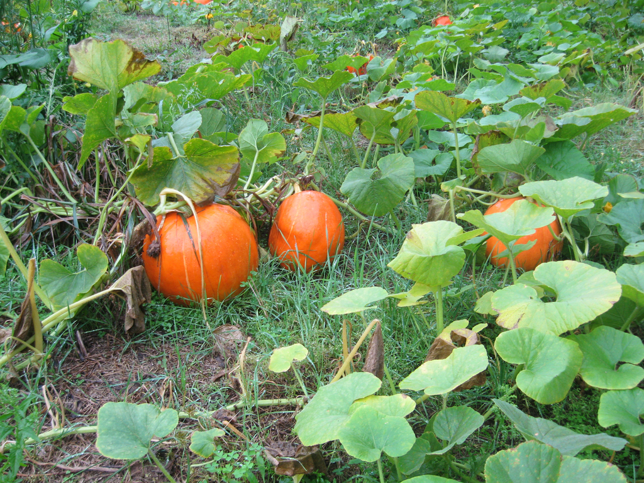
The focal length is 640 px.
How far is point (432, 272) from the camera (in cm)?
140.5
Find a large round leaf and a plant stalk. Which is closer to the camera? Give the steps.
Large round leaf: at (568, 302), depth: about 129.0 cm
Plant stalk: at (317, 140), depth: about 199.3 cm
Depths: 129.0 < 199.3
Closer to the camera: large round leaf
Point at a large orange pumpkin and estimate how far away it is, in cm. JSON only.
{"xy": [216, 251], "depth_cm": 169.4}
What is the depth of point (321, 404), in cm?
122.0
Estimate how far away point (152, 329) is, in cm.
165.8
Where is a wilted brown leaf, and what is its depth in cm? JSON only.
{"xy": [134, 297], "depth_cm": 157.6}
